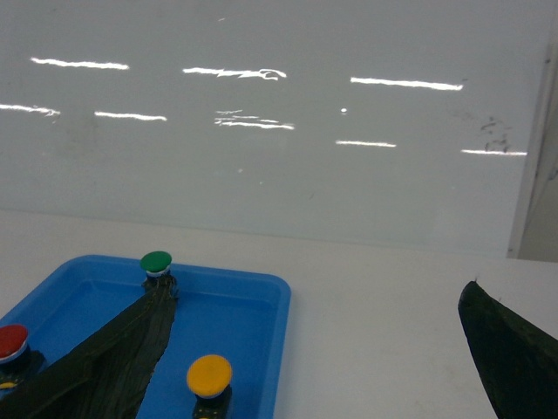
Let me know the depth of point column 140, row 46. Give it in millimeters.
608 mm.
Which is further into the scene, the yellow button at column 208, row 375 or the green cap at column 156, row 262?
The green cap.
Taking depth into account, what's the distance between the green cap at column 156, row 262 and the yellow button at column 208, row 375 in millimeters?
180 mm.
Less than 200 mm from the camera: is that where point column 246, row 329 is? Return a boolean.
False
